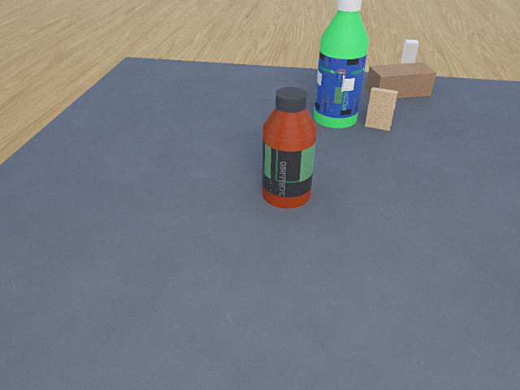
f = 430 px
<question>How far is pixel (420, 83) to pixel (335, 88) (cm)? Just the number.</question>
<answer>18.3</answer>
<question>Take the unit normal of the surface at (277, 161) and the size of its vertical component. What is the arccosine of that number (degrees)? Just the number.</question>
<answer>90</answer>
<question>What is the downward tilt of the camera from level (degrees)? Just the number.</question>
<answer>37</answer>
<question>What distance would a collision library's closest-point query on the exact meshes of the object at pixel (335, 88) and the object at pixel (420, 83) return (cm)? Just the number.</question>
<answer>6.3</answer>
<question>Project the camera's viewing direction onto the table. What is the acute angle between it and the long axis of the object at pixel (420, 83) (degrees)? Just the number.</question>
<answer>78</answer>
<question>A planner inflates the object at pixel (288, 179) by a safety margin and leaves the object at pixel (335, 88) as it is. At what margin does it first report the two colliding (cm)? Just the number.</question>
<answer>14.2</answer>
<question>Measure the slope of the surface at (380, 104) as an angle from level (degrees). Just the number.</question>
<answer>90</answer>
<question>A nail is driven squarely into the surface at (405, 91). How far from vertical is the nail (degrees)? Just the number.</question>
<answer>90</answer>
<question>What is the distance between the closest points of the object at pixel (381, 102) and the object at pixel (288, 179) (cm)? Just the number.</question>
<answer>16.8</answer>
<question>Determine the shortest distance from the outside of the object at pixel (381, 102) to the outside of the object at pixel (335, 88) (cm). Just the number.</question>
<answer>1.4</answer>
